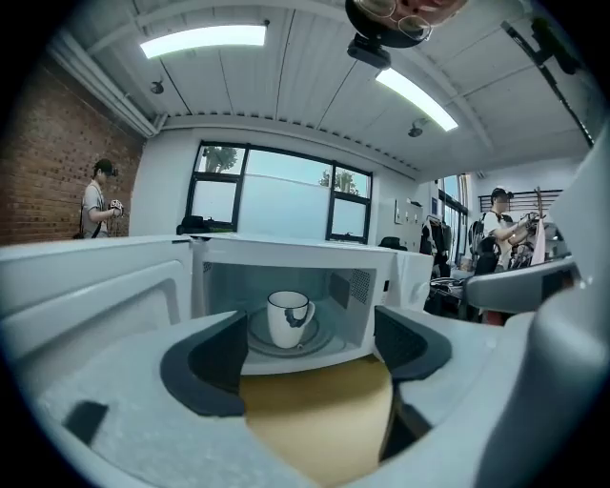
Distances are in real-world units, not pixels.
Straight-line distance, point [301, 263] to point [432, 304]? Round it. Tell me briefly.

approx 5 feet

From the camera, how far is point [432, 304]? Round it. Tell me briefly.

Roughly 3 feet from the viewpoint.

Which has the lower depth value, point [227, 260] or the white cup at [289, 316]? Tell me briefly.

Point [227, 260] is in front.

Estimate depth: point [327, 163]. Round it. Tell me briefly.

Maybe 9 feet.

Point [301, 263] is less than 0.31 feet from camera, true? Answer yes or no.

no

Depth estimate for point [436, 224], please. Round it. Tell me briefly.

I'd estimate 9 feet.

